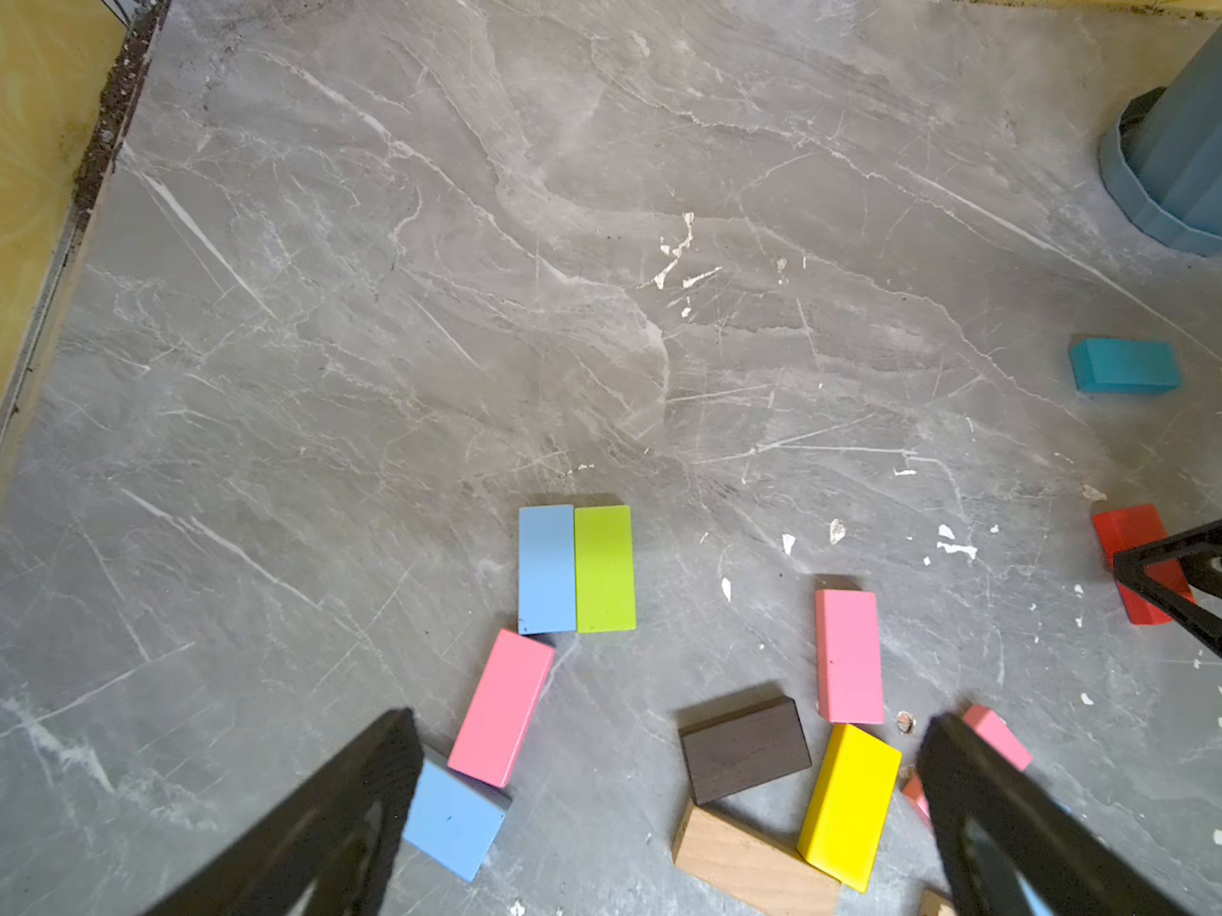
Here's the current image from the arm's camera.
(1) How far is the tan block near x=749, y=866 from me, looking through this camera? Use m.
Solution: roughly 0.24 m
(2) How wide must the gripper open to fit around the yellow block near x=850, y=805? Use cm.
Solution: roughly 4 cm
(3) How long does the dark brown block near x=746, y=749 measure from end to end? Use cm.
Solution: roughly 6 cm
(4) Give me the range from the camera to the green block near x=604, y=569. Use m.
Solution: roughly 0.27 m
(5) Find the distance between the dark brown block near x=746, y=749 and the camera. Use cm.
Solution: roughly 25 cm
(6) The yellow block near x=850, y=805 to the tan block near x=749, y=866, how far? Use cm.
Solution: roughly 5 cm
